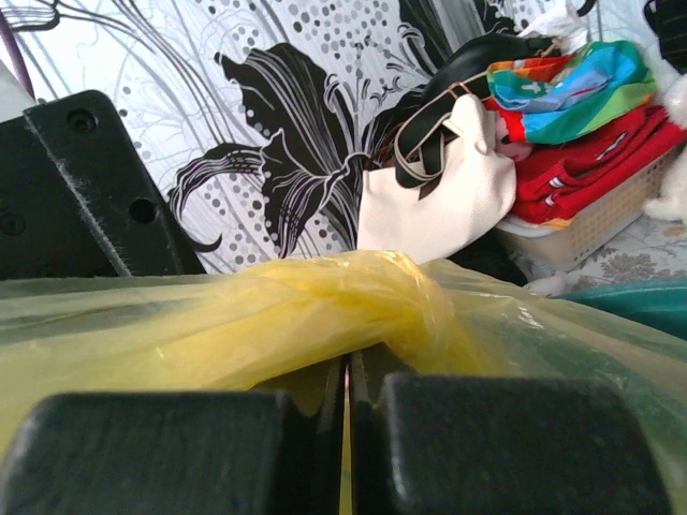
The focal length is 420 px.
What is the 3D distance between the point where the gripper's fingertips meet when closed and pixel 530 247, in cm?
45.6

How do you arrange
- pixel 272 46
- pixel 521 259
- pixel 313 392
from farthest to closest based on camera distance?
pixel 272 46 → pixel 521 259 → pixel 313 392

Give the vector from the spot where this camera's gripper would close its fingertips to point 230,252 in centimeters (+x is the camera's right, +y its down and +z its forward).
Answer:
(-18.8, -3.6, 53.6)

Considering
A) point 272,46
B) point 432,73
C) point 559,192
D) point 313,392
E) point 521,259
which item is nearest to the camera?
point 313,392

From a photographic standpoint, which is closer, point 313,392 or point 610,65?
point 313,392

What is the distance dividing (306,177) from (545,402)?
70.4 centimetres

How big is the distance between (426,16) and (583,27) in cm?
26.3

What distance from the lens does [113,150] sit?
0.129m

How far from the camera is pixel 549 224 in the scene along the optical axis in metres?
0.493

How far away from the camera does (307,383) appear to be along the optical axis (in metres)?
0.081

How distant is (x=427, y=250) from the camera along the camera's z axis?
0.607m

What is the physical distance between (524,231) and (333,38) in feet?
1.429

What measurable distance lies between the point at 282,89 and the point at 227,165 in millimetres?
150

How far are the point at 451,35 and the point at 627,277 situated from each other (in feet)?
1.732

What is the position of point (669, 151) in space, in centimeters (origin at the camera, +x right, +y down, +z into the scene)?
(37.6, -12.9, 47.7)

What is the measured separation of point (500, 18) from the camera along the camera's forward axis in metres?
0.693

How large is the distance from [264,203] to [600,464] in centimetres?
68.8

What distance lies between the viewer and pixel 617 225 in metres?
0.536

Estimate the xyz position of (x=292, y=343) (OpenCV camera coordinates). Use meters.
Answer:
(-0.012, 0.019, 0.099)

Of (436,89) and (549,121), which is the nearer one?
(549,121)

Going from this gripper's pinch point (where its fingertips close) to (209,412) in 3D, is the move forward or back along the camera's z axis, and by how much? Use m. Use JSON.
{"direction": "back", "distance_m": 0.116}

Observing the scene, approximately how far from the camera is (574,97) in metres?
0.535

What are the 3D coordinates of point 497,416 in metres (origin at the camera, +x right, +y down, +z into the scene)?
(0.012, 0.012, 0.033)

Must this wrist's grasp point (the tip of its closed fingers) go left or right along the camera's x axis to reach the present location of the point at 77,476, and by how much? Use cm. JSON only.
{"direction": "left", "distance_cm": 2.0}

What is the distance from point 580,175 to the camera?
48.5 cm

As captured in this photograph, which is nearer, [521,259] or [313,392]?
[313,392]

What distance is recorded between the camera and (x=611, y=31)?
576 mm
